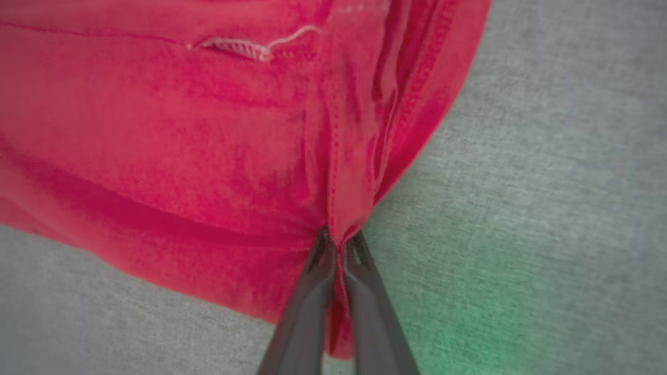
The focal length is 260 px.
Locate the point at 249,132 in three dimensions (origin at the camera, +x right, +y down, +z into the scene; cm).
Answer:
(-3.1, -2.7, 9.2)

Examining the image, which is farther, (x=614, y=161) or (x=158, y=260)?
(x=158, y=260)

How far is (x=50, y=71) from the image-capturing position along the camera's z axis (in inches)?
4.15

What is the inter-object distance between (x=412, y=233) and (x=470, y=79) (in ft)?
0.175

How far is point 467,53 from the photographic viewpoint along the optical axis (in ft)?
0.262

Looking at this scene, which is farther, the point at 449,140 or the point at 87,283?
the point at 87,283

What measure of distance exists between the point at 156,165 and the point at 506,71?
13.0cm

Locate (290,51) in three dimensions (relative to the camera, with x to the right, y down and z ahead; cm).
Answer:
(-1.5, -5.3, 8.7)

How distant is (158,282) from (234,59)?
0.095 metres

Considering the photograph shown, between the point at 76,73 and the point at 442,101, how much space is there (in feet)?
0.482

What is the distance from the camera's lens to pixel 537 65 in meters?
0.078

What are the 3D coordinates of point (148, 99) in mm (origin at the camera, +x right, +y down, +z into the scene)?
(-72, -42, 98)

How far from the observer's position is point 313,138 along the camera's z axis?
8.7 centimetres

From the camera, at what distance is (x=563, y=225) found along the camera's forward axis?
0.080m

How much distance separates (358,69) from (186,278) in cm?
10.2

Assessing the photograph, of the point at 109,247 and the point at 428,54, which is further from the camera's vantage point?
the point at 109,247

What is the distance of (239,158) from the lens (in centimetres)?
9.4

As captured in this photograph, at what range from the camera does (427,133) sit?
8.5cm

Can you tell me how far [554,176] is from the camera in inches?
3.12

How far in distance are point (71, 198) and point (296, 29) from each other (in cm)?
11.9

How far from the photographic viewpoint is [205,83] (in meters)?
0.094
